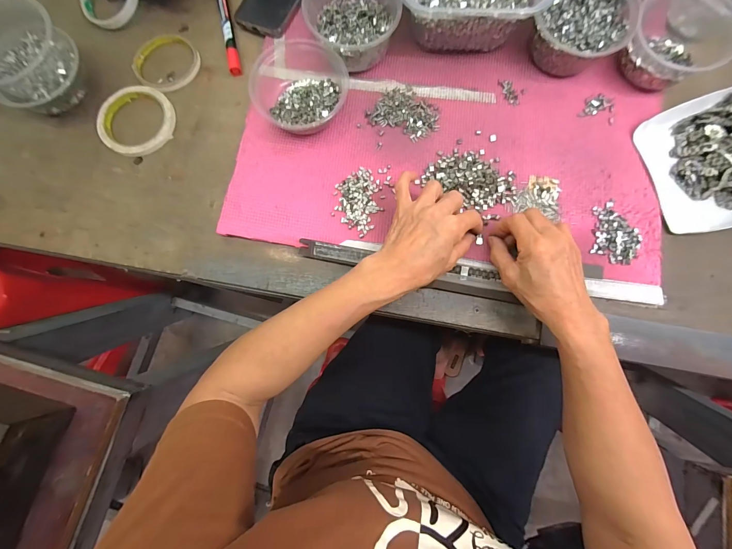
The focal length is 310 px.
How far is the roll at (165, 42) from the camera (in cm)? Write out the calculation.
Edges: (131, 64), (201, 64)
True size: about 9.6 cm
Size in pixels = 201 - 131 = 70 px
Distance = focal length * true size / size in pixels = 310 * 9.6 / 70 = 42.5 cm
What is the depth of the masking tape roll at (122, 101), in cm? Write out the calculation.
Edges: (96, 121), (176, 121)
True size: about 10.7 cm
Size in pixels = 176 - 96 = 80 px
Distance = focal length * true size / size in pixels = 310 * 10.7 / 80 = 41.5 cm
